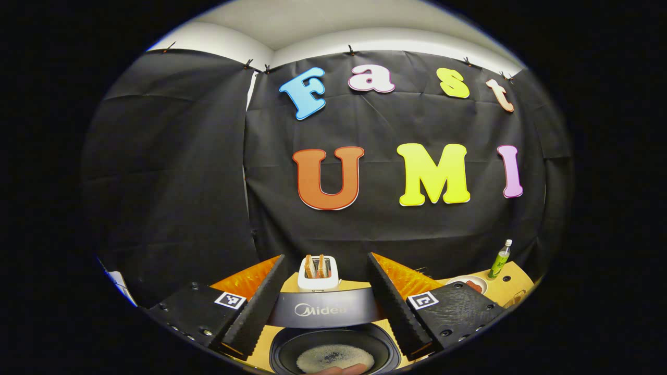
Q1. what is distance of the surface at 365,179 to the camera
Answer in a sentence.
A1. Looking through the camera, the surface at 365,179 is about 723 millimetres away.

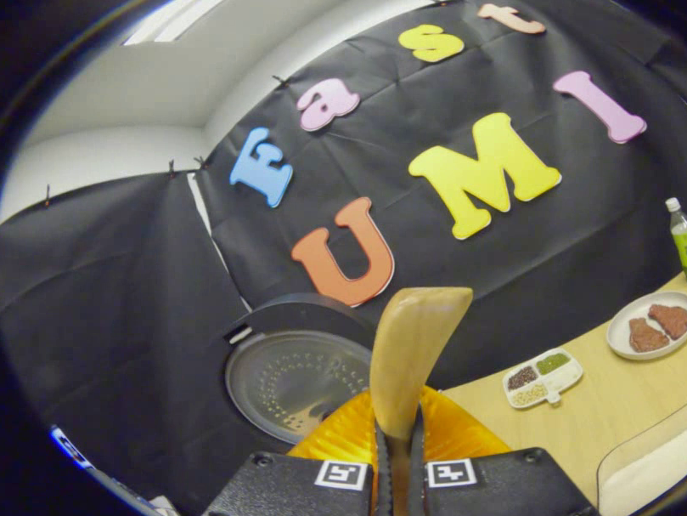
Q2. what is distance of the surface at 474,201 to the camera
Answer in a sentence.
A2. Looking through the camera, the surface at 474,201 is about 691 millimetres away.

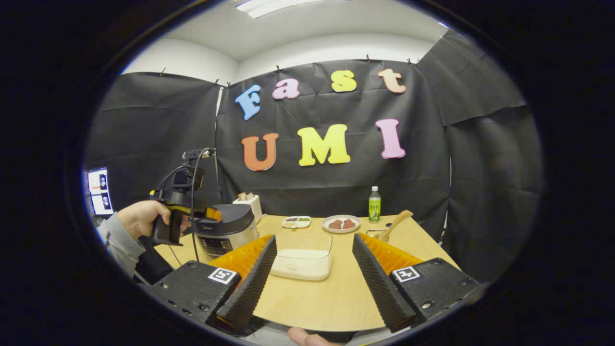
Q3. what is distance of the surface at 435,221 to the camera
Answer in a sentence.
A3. Looking through the camera, the surface at 435,221 is about 829 millimetres away.

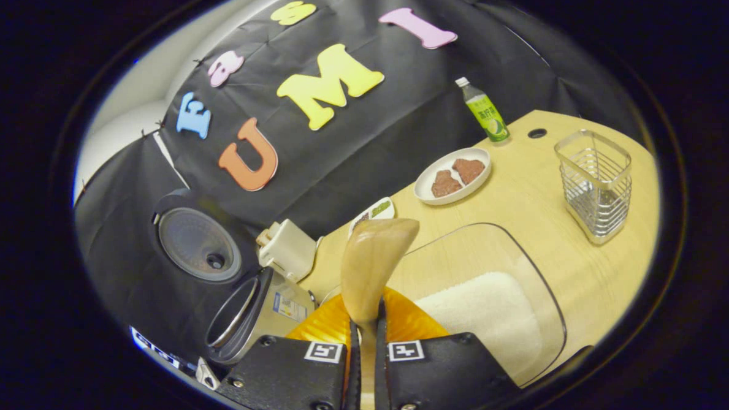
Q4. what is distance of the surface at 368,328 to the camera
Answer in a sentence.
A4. Looking through the camera, the surface at 368,328 is about 92 millimetres away.

